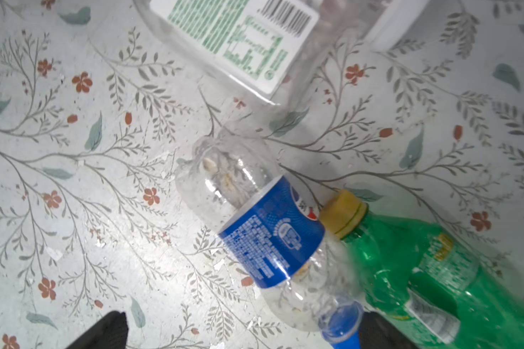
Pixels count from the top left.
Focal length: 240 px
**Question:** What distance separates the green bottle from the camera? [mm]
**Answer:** About 158 millimeters.

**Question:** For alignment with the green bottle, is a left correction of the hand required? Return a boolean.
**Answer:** False

